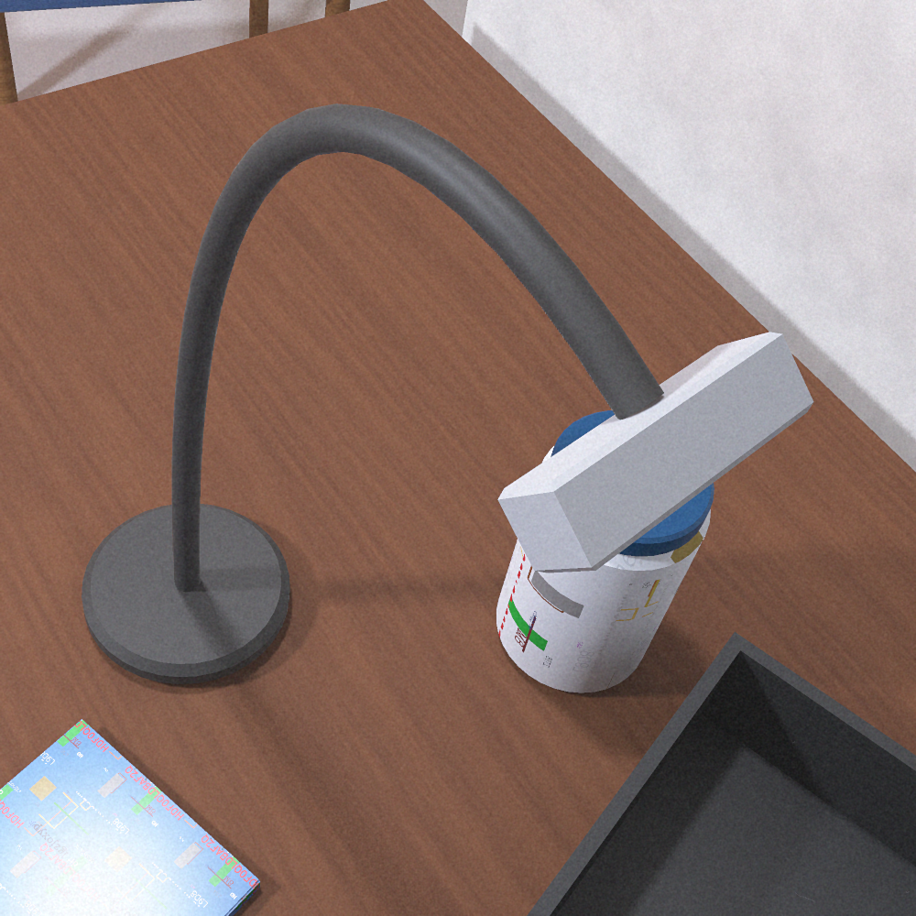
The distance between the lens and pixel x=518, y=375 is thirty-four inches.
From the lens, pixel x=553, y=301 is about thirteen inches away.
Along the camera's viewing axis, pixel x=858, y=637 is thirty inches out.
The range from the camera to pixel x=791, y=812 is twenty-seven inches.
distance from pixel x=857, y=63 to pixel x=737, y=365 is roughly twenty-four inches
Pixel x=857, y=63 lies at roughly thirty-four inches from the camera.
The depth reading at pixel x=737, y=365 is fourteen inches.
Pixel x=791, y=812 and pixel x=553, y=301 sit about eighteen inches from each other.
